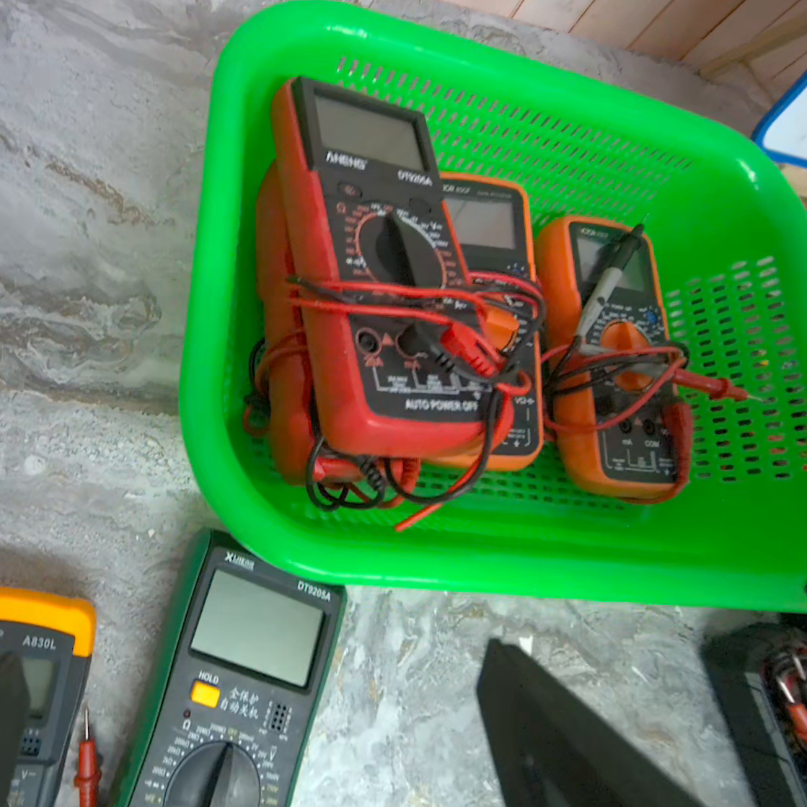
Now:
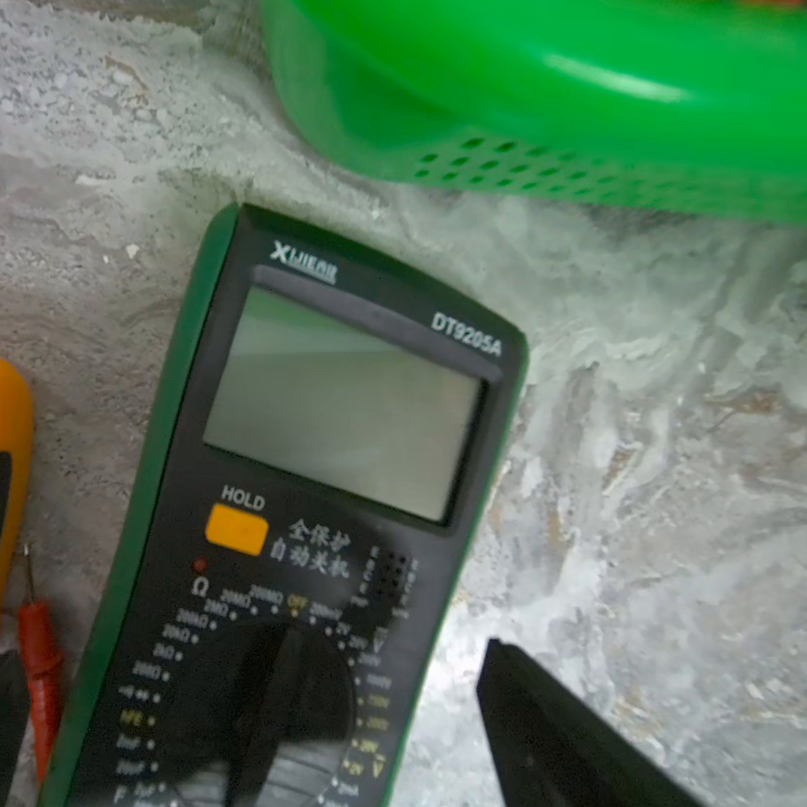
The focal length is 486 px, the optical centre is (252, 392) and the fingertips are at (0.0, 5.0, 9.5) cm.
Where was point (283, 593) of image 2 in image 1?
[226, 727]
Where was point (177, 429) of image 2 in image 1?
[179, 643]
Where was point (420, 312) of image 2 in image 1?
[292, 581]
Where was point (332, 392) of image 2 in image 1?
[251, 622]
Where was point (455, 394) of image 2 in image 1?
[310, 619]
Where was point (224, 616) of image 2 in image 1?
[197, 740]
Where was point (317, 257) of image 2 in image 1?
[245, 557]
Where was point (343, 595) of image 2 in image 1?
[255, 728]
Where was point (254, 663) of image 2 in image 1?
[211, 766]
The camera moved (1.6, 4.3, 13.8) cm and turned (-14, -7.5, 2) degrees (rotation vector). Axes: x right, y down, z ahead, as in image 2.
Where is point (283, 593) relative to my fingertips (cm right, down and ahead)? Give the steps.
Same point in image 1: (226, 727)
Lens distortion: small, but non-square pixels can throw off triangulation
Estimated depth ≈ 10.5 cm
Right of the camera ≈ 0.7 cm
Down from the camera ≈ 4.1 cm
From the fingertips = (right, down, depth) - fingertips = (0.7, 4.1, 10.5) - (0.0, 5.0, 9.5) = (0.7, -0.9, 1.0) cm
Would closing now pinch that exact spot? maybe
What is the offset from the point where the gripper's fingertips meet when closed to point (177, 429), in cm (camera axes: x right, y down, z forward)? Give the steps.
Same point in image 1: (179, 643)
Lens distortion: small, but non-square pixels can throw off triangulation
Estimated depth ≈ 10.2 cm
Right of the camera = (x - centre x) · depth / focal length = (177 - 252) · 10.2 / 486 = -1.6 cm
Down from the camera = (y - centre y) · depth / focal length = (429 - 392) · 10.2 / 486 = 0.8 cm
From the fingertips = (right, down, depth) - fingertips = (-1.6, 0.8, 10.2) - (0.0, 5.0, 9.5) = (-1.6, -4.2, 0.7) cm
Would closing now pinch that exact spot? no
